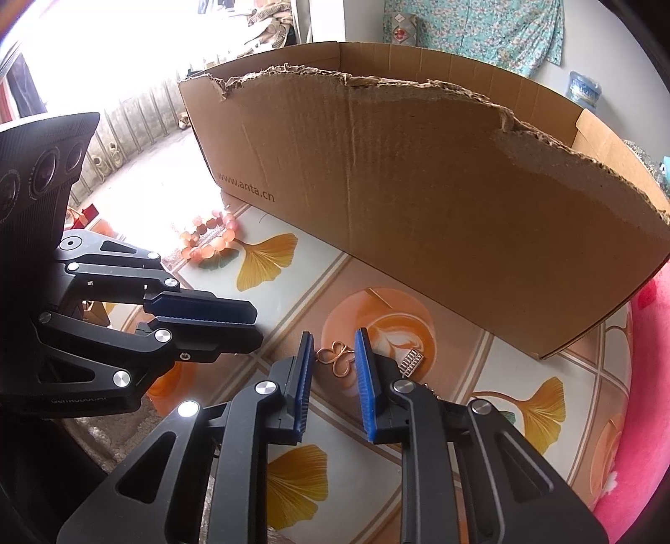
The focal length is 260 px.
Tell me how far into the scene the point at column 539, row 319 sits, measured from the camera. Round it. Approximately 9 centimetres
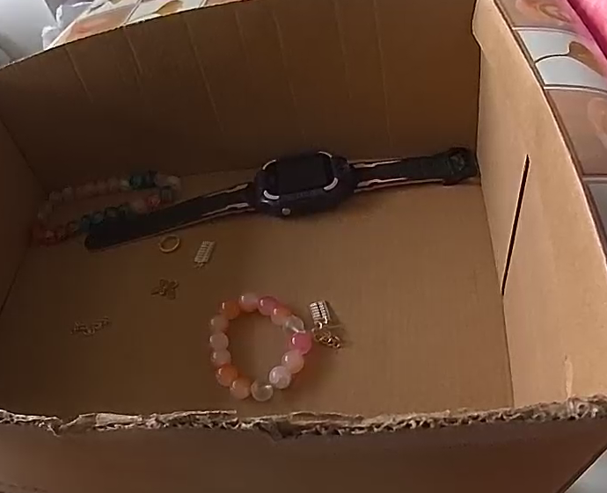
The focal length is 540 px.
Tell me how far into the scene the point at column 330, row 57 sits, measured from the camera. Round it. Approximately 27 centimetres
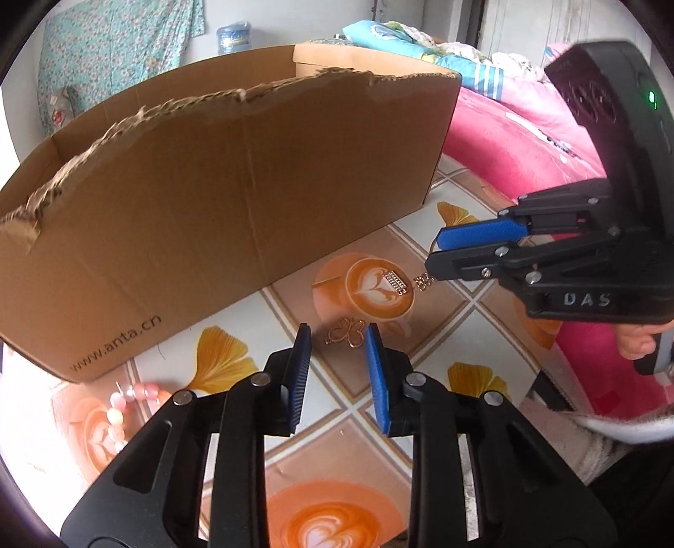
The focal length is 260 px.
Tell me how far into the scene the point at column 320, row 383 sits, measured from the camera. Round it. Approximately 11 centimetres
